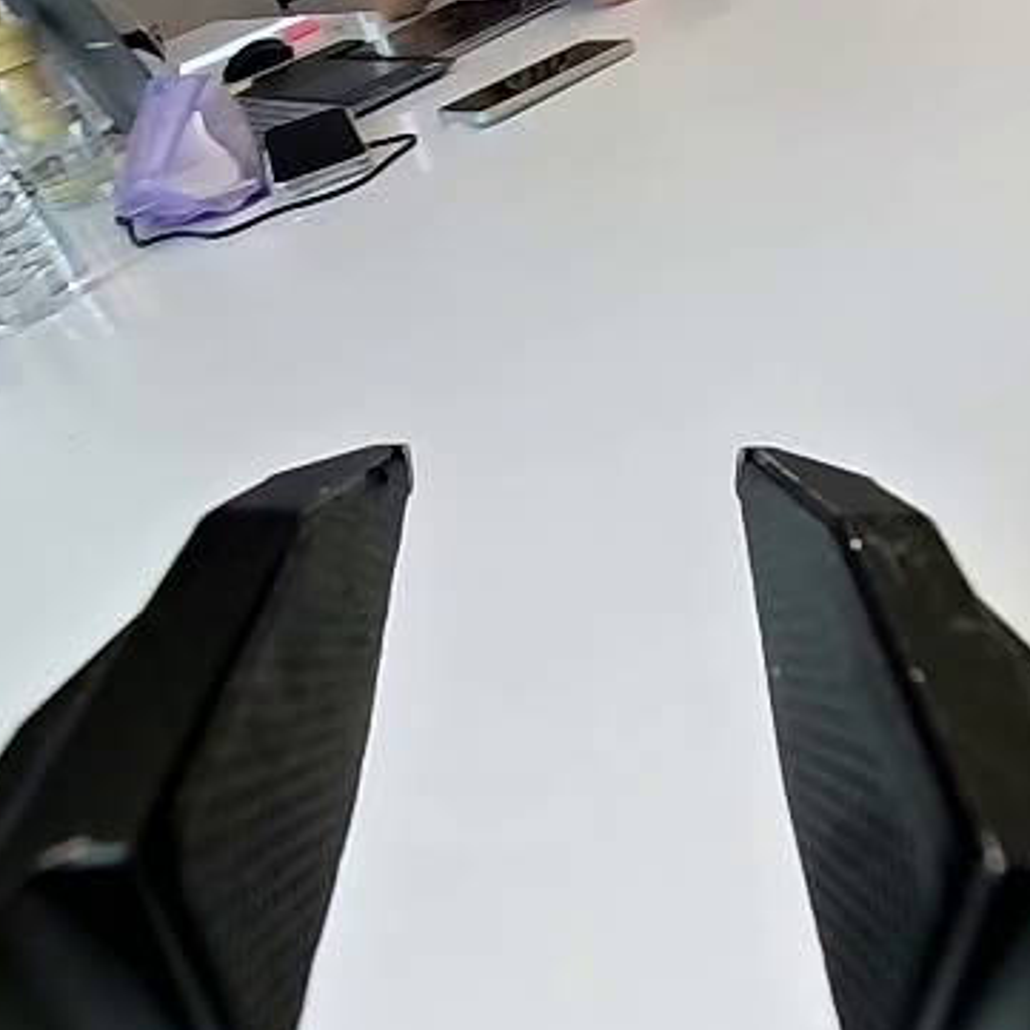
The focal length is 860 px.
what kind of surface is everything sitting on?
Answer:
a smooth white tabletop
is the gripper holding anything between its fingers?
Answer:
no, it's empty
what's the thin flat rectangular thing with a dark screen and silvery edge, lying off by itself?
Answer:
looks like a smartphone
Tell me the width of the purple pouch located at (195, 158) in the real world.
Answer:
That'd be about 4.4 inches.
